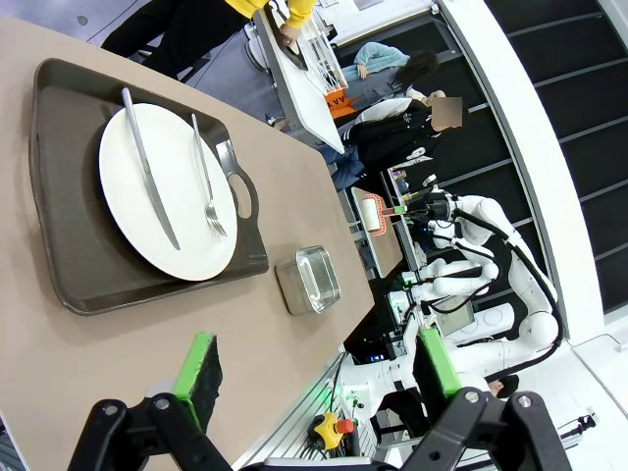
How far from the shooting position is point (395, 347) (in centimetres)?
208.6

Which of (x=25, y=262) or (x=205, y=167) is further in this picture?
(x=205, y=167)

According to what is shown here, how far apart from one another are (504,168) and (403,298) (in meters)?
3.026

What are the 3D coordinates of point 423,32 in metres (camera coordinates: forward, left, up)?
(4.337, -1.590, 2.983)

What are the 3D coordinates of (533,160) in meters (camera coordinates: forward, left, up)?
(3.767, -2.744, 1.003)

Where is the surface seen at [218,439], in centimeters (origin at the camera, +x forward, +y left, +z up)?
(38.3, 11.6, -24.4)

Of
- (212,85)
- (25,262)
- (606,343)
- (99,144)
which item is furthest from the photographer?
(606,343)

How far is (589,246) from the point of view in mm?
3539

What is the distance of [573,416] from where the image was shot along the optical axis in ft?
7.511

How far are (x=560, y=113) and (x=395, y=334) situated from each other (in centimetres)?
377.9

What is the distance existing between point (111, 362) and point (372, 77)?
121.32 inches

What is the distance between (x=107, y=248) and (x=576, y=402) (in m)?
3.751

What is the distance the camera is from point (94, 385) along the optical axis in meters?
0.270

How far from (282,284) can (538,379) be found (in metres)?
3.990

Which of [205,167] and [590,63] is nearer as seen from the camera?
[205,167]

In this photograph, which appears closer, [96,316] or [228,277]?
[96,316]

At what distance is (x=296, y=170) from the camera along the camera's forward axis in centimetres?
97.4

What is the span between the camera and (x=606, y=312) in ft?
11.380

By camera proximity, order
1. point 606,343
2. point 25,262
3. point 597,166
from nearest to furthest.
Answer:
point 25,262 → point 606,343 → point 597,166

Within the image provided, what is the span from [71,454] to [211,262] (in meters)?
0.305

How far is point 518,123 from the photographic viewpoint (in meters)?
3.804

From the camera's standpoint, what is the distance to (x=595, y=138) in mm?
3418

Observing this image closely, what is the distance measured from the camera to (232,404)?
0.433 metres
